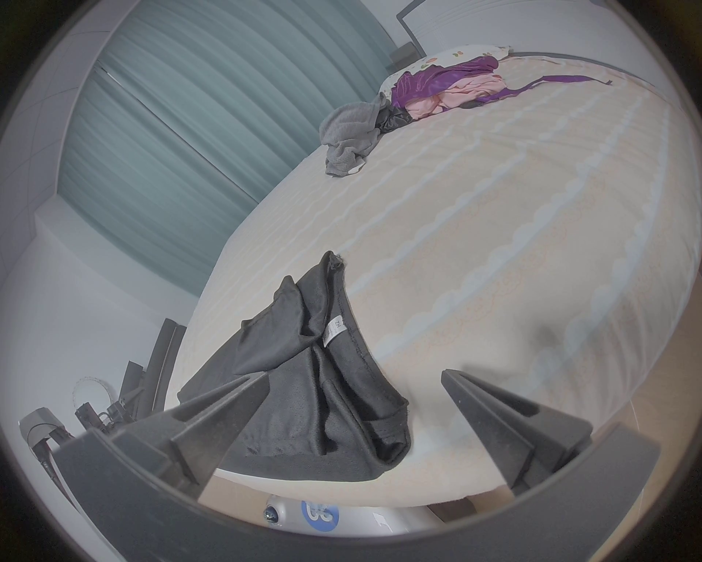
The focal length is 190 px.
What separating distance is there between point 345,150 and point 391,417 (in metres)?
0.442

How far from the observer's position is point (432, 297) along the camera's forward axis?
0.474 ft

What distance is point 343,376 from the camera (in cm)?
14.6

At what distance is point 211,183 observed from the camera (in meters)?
1.299

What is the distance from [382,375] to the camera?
131 mm

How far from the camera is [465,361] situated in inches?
4.16

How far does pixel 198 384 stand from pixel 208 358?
85 millimetres

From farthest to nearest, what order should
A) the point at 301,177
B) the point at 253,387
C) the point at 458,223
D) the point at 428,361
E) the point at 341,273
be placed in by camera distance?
the point at 301,177 → the point at 341,273 → the point at 458,223 → the point at 428,361 → the point at 253,387

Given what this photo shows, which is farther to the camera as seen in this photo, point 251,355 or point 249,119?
point 249,119

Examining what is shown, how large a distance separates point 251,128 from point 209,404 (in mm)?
1734

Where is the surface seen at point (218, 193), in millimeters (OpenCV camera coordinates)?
(-1168, -772, 1371)

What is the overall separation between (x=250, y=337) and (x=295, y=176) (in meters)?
0.882

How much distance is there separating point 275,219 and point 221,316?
0.353 m

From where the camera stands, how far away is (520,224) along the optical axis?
0.395 feet

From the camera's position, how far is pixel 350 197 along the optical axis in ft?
1.069

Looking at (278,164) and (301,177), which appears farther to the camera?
(278,164)

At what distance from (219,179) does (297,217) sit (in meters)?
1.482

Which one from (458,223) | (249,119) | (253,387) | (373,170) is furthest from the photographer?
(249,119)

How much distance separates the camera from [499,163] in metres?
0.159

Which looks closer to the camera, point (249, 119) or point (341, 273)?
point (341, 273)

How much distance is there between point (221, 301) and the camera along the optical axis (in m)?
0.532

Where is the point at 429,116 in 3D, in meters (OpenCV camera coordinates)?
(0.185, -0.386, 0.338)

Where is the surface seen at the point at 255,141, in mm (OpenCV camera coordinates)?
(-737, -1076, 1171)
